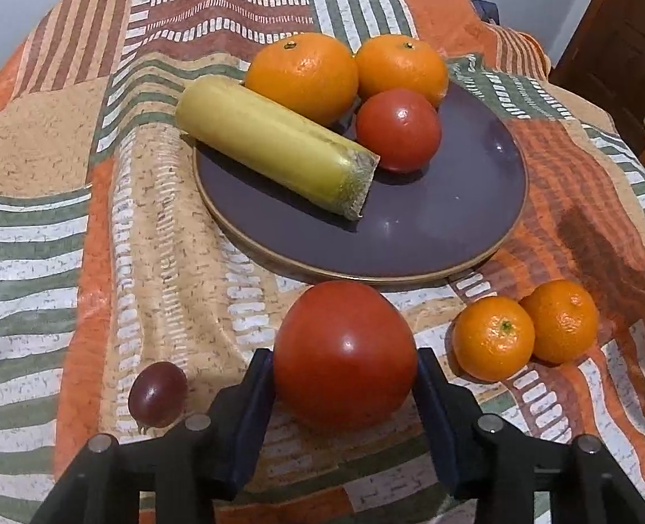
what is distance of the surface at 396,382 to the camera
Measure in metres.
About 0.095 metres from the camera.

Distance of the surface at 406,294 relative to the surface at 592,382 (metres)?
Close to 0.103 metres.

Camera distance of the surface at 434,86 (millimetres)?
About 184 millimetres.

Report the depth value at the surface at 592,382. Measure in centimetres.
I'd estimate 11.8 centimetres.

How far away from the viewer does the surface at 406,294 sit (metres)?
The camera is 0.144 metres from the surface at 406,294.

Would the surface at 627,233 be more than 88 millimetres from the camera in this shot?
yes

